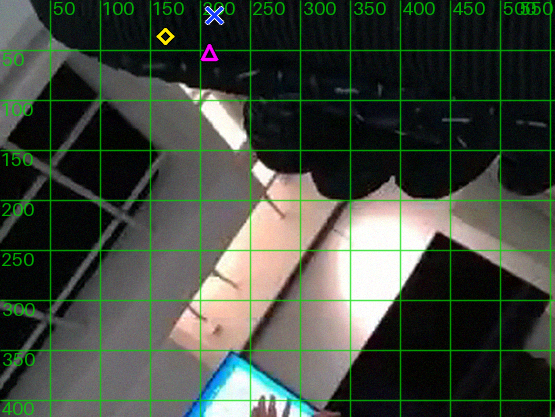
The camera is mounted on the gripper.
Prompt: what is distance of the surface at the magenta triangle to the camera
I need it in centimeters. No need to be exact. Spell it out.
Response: Nine centimetres

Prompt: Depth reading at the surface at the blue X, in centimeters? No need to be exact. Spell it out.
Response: Eight centimetres

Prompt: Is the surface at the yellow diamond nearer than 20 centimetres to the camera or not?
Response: Yep

